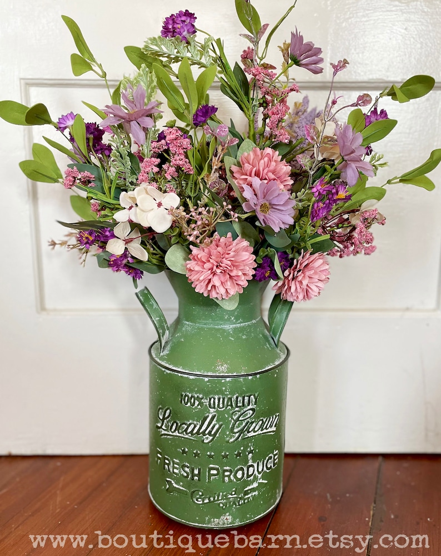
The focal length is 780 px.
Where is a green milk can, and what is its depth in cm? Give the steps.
Pixel: (216, 409)
Edges: (211, 300), (218, 527)
Size in the image = √((218 − 211)² + (527 − 300)²) = 227 px
True size ≈ 22.5 cm
Depth = focal length × true size / size in the image = 780 × 22.5 / 227 = 77.3 cm
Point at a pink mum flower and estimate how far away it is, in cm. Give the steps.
Pixel: (221, 266)
Edges: (188, 281), (252, 252)
Size in the image = √((252 − 188)² + (281 − 252)²) = 70 px
True size ≈ 6.0 cm
Depth = focal length × true size / size in the image = 780 × 6.0 / 70 = 66.9 cm
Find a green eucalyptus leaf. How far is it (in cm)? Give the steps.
Pixel: (188, 84)
Edges: (182, 58), (194, 111)
Size in the image = √((194 − 182)² + (111 − 58)²) = 54 px
True size ≈ 4.7 cm
Depth = focal length × true size / size in the image = 780 × 4.7 / 54 = 67.9 cm
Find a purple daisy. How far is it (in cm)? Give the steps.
Pixel: (269, 203)
Edges: (244, 185), (292, 223)
Size in the image = √((292 − 244)² + (223 − 185)²) = 61 px
True size ≈ 5.3 cm
Depth = focal length × true size / size in the image = 780 × 5.3 / 61 = 67.8 cm
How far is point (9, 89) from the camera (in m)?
0.858
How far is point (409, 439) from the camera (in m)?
0.957
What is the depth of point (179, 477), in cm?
78.2
